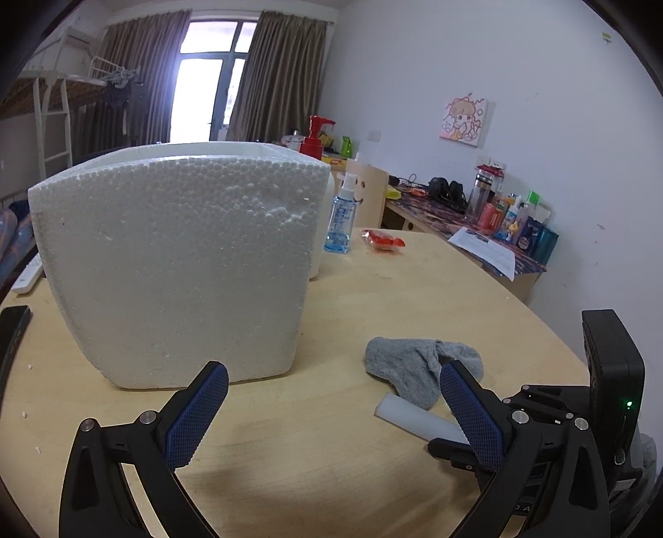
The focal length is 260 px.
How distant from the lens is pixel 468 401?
79 mm

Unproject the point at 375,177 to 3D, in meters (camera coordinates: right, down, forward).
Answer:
(0.156, -0.411, 0.875)

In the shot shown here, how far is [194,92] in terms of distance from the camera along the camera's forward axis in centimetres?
225.0

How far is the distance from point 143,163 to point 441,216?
94.5 cm

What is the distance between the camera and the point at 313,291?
0.309m

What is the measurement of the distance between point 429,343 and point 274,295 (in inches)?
5.15

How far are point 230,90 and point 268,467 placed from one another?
3814mm

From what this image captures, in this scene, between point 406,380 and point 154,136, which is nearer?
point 406,380

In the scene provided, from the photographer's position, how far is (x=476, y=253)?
23.33 inches

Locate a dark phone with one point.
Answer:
[13,331]

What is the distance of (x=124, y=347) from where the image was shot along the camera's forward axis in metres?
0.121

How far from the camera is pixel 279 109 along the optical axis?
8.930 feet

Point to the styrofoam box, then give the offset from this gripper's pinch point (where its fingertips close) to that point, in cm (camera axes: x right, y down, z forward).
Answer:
(182, 264), offset (-7.6, -4.7, -1.9)

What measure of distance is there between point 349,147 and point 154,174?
95.81 inches

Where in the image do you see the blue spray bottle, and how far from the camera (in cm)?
[342,219], 38.5 cm

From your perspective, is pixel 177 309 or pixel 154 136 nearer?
pixel 177 309

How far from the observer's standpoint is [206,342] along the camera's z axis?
146 millimetres

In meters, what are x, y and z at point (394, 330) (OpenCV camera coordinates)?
(0.068, 0.048, 0.278)

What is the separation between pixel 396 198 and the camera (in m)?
0.879

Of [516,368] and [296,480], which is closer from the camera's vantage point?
[296,480]
